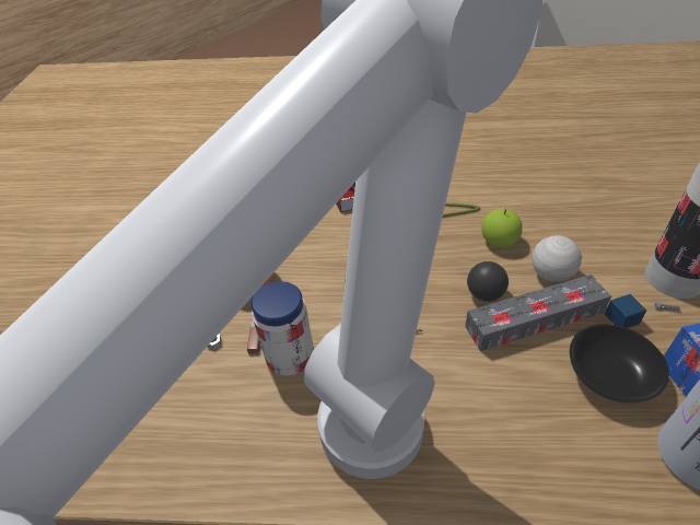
Measured from the camera, the jar at pixel (282, 327) is 23 in away.
The ball at pixel (557, 258) is at a depth of 28 in.
When the surface at (222, 405) and the surface at (104, 218) are compared by distance to the camera, the closer is the surface at (222, 405).
Between the surface at (218, 166) and the surface at (301, 350), the one closer to the camera is the surface at (218, 166).
The surface at (580, 371) sits deeper in the scene than the surface at (319, 90), by 15 in.
Measured from the camera, the bowl at pixel (618, 363) is 25 in away.
A string stretched from the bowl at pixel (618, 363) to the ball at pixel (557, 258) would measure 6 in.
The image puts the surface at (665, 307) at a depth of 28 in.
